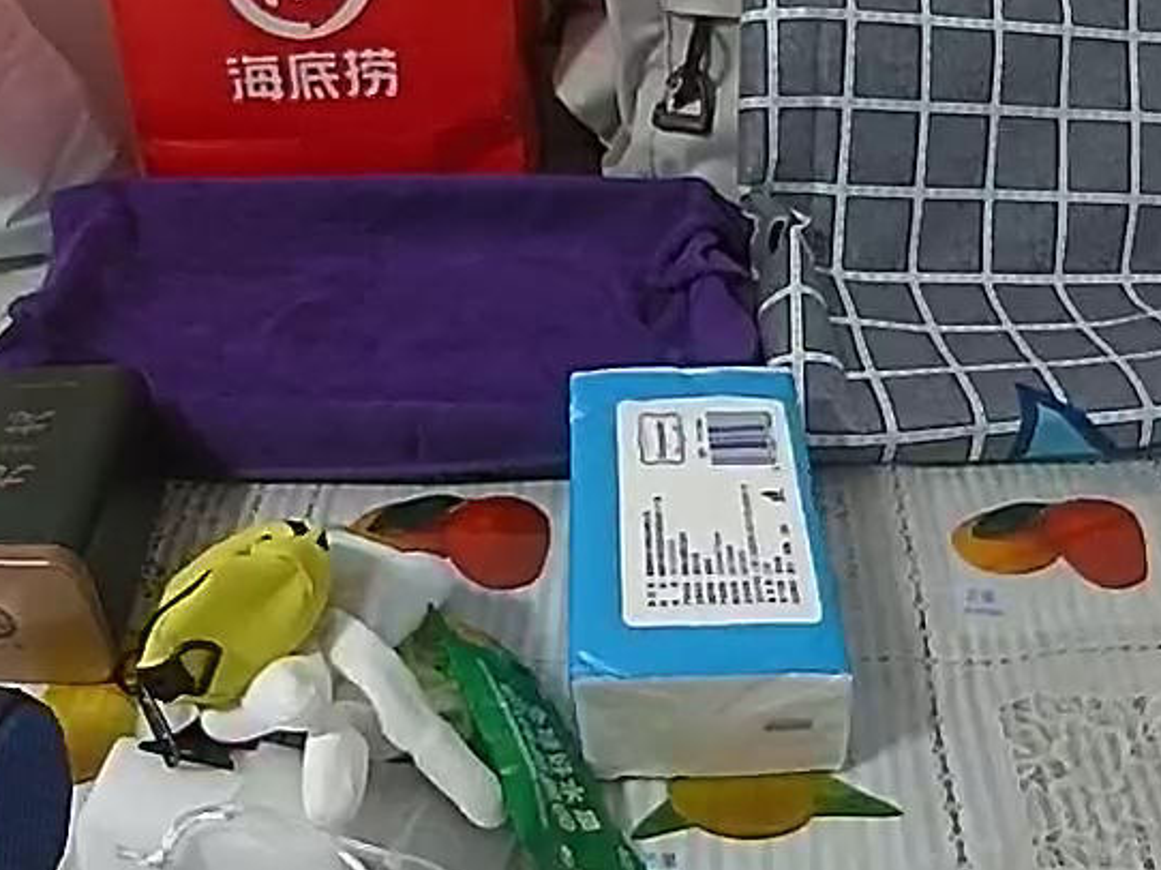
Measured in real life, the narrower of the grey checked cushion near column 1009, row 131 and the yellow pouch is the yellow pouch.
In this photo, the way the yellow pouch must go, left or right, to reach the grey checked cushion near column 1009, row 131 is right.
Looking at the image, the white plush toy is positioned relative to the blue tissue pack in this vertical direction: down.
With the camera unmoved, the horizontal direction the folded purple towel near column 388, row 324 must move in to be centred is right.
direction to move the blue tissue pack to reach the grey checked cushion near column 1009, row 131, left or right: right
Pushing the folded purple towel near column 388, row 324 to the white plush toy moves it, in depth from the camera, closer
